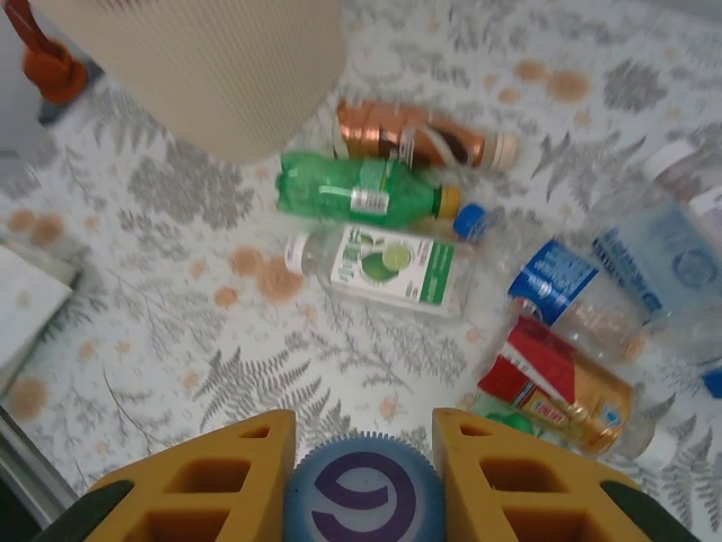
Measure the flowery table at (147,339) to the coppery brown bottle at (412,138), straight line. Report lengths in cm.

That's roughly 30.9 cm.

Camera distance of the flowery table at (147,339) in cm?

I'd estimate 42.0 cm.

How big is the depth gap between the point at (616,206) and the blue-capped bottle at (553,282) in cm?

Just about 6.7 cm.

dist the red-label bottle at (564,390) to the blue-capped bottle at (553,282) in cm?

Around 7.6 cm, point to point.

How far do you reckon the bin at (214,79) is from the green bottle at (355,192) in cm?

Straight line: 14.6 cm.

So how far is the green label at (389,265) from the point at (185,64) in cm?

That's roughly 22.1 cm.

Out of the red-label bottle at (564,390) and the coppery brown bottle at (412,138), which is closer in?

I'd say the red-label bottle.

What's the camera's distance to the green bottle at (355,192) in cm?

The green bottle at (355,192) sits about 37.1 cm away.

